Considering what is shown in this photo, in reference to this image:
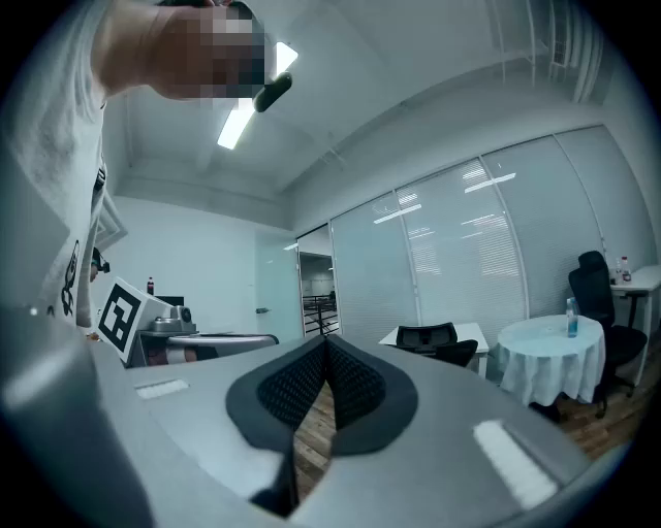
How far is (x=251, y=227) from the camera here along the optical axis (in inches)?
103.85

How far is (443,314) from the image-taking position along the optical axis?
4.702ft

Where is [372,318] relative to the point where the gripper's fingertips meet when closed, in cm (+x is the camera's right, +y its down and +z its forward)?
(58.0, 70.3, 191.5)

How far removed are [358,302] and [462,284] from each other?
4.355ft

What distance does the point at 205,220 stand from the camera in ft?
6.690

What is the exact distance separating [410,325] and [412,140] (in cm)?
245.5

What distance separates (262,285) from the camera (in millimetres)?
2631

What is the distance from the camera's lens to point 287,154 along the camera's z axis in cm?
231.8

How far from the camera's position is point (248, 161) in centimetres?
227.6

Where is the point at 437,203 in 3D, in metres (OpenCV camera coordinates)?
(1.240, -0.684, 1.544)

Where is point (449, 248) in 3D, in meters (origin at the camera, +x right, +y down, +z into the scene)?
(1.288, -0.158, 1.445)

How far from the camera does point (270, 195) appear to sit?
9.953 feet

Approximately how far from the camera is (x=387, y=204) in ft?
6.479

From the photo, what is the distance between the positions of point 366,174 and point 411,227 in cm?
113.1

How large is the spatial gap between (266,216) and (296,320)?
7.125 ft

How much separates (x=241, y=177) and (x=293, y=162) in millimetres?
1073

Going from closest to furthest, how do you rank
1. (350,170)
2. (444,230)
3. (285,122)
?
(444,230) → (285,122) → (350,170)

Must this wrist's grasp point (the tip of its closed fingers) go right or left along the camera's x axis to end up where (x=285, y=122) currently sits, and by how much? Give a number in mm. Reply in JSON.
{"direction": "left", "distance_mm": 624}

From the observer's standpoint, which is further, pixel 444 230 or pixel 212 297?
pixel 212 297

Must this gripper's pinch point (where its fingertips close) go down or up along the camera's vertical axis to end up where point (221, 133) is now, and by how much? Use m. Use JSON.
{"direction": "up", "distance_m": 1.469}

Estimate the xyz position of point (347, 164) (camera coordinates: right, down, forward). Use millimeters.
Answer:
(303, -1715, 2461)

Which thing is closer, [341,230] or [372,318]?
[372,318]

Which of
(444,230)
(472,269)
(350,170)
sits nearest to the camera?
(472,269)

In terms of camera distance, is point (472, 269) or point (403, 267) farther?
point (403, 267)

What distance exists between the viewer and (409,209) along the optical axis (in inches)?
69.85

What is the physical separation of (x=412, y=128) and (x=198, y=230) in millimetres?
3517

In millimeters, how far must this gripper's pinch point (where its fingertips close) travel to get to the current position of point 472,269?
1868
